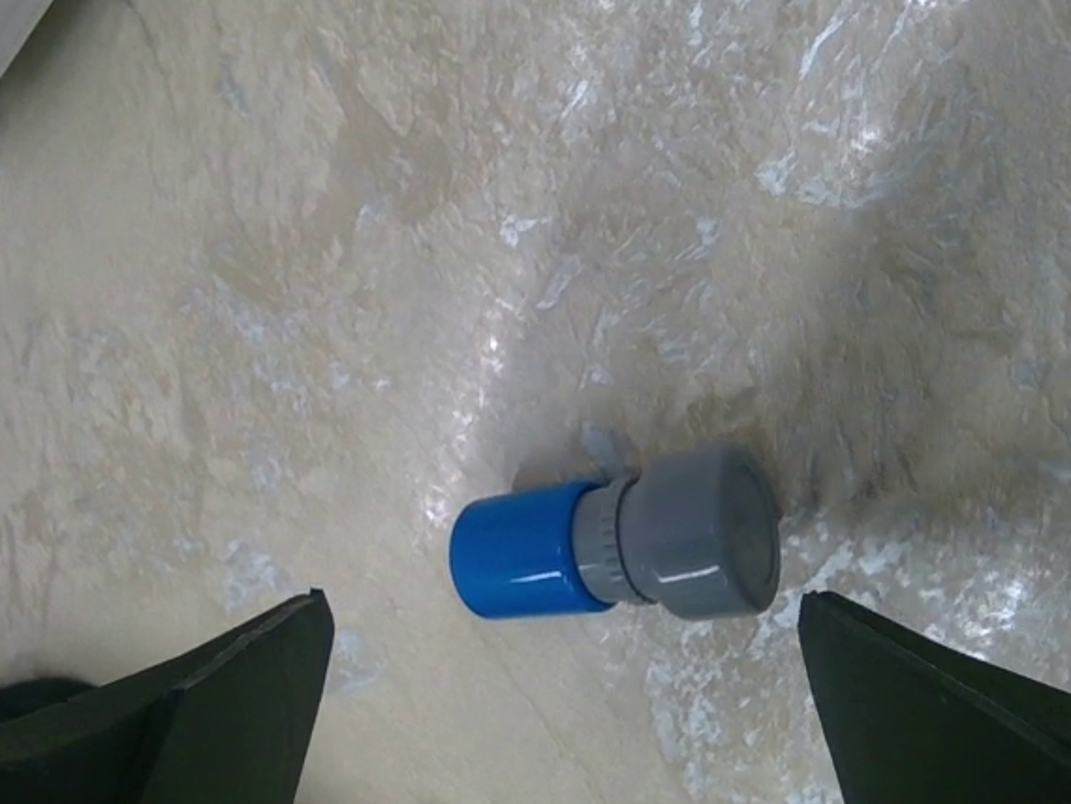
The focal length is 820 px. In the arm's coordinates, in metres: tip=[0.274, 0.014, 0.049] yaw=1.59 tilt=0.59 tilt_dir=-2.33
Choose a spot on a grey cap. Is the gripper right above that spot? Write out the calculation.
Grey cap: pixel (677, 528)
Where the gripper would land: (595, 577)
Offset right in the image ~ 0.016 m
Offset up in the image ~ 0.015 m
Image right, in the arm's axes = (cos(yaw), sin(yaw)) = (cos(1.59), sin(1.59)) = (-0.019, 1.000)
Image up, in the arm's axes = (-sin(yaw), cos(yaw)) = (-1.000, -0.019)
Move = offset right * image right + offset up * image up = 0.016 * (-0.019, 1.000) + 0.015 * (-1.000, -0.019) = (-0.015, 0.016) m
New position = tip + move = (0.274, 0.014) + (-0.015, 0.016) = (0.259, 0.030) m
Length of the move = sqrt((-0.015)**2 + 0.016**2) = 0.022 m
Lined up (within 0.02 m)? 0.022 >= 0.02, so no
